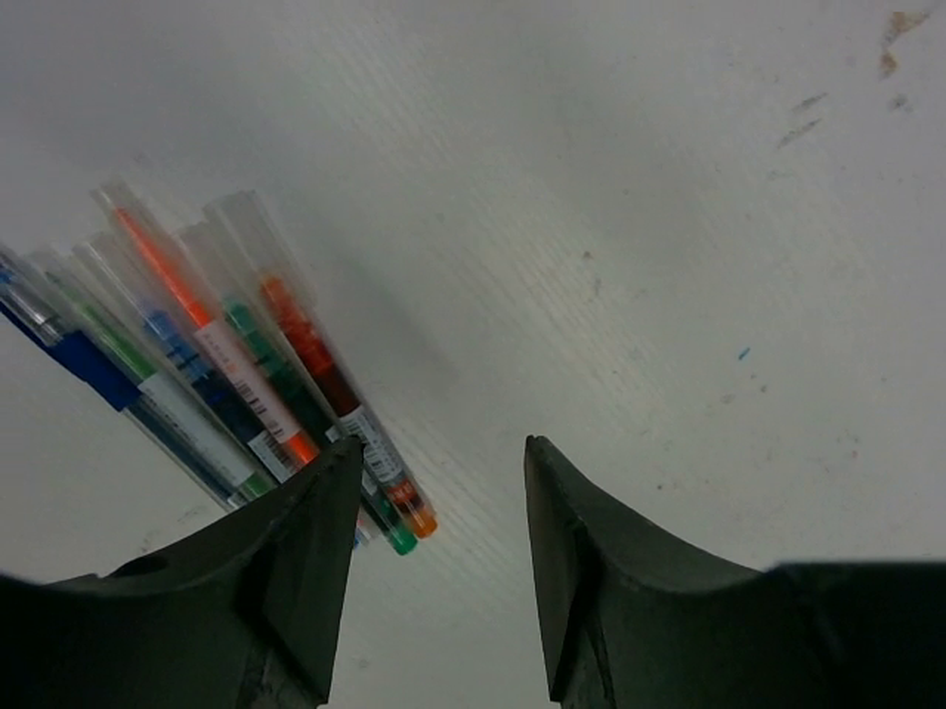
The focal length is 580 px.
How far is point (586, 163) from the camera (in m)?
0.206
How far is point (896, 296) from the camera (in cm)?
23.5
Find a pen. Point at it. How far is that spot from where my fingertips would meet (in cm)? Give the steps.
Where the fingertips would meet: pixel (450, 454), depth: about 14.8 cm
Pen: pixel (238, 214), depth: about 19.2 cm
Ahead = object depth - fingertip depth = 19.2 - 14.8 = 4.4 cm
Right of the fingertips: about -7.3 cm
Down from the fingertips: about -7.3 cm
Straight-line distance = sqrt(ahead^2 + right^2 + down^2) = sqrt(4.4^2 + (-7.3)^2 + (-7.3)^2) = 11.2 cm
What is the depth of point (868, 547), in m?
0.261
